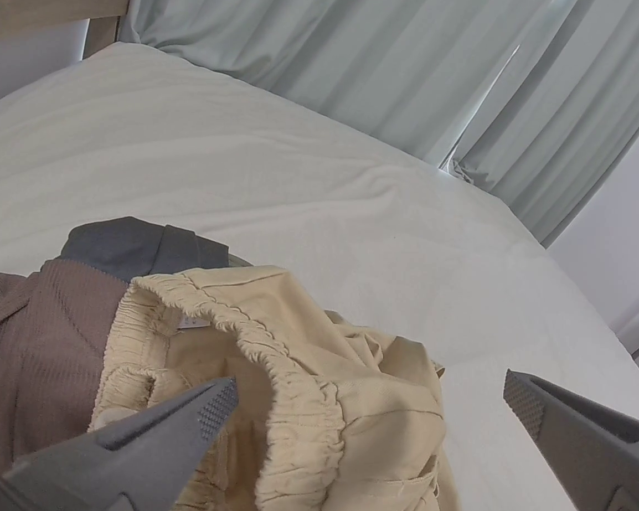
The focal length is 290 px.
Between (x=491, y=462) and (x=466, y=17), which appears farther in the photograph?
(x=466, y=17)

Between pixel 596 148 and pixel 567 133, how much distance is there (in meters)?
0.333

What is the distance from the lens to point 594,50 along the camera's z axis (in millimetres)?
792

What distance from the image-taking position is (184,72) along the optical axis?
0.714 metres

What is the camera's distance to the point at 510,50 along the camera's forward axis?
0.867m

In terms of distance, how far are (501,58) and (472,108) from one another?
259 millimetres

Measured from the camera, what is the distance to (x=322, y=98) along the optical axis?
100.7 cm

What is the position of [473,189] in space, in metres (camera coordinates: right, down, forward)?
(0.772, -0.334, 1.295)

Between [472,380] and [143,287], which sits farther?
[472,380]

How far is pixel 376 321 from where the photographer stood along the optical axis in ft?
1.158

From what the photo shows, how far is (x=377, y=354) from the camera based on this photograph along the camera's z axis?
9.29 inches

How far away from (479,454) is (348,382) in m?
0.284

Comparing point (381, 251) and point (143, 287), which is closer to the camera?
point (143, 287)

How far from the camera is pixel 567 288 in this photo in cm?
86.1

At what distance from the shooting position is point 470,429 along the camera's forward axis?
0.918 ft

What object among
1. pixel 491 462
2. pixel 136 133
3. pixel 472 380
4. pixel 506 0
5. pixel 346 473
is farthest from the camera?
pixel 506 0

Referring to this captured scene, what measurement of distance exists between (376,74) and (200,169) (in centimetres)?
86.4

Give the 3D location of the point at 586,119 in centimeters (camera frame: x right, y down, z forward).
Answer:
(152.9, -78.9, 111.4)

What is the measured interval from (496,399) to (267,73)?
1.115 m

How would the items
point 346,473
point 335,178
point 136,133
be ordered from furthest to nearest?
point 335,178 → point 136,133 → point 346,473

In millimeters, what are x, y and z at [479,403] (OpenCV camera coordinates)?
(200, 196, 313)

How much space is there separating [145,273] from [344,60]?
1.029 metres

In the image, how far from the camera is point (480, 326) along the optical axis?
43.7 centimetres
